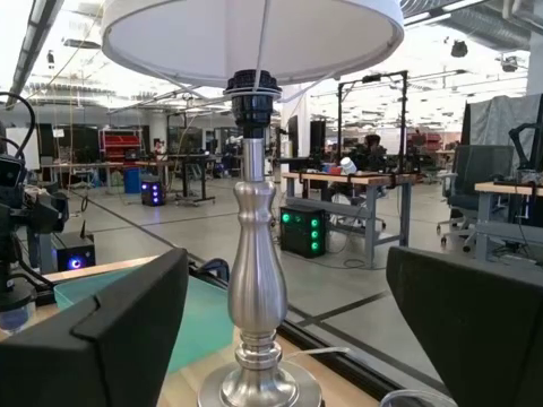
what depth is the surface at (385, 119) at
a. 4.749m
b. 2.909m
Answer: a
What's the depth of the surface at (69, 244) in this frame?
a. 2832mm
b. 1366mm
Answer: a
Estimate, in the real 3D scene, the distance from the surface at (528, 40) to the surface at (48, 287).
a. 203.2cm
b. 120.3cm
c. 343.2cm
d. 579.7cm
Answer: d
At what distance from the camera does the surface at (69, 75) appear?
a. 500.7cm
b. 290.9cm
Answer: a
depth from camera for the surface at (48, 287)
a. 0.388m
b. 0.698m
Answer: b
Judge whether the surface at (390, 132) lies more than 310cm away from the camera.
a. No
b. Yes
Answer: b
